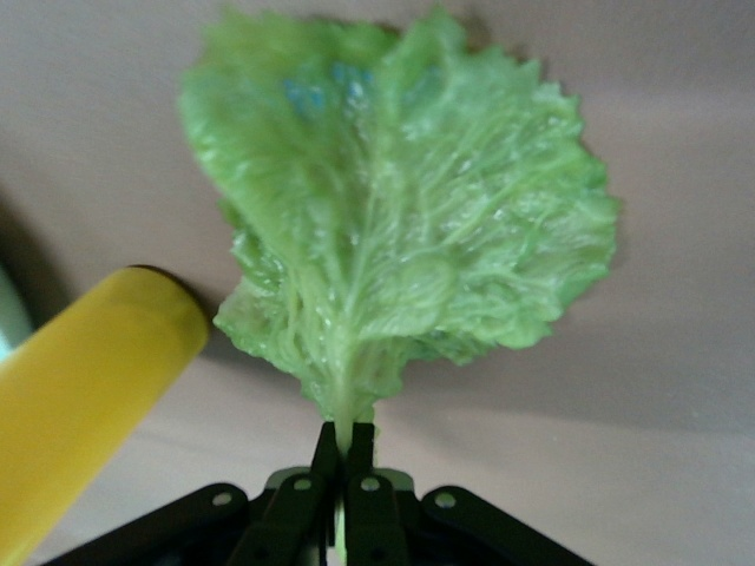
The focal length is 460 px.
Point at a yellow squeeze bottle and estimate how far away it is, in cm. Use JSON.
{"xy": [79, 383], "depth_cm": 13.9}
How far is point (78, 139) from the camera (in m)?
0.151
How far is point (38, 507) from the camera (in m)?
0.125
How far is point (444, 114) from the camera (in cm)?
10.8
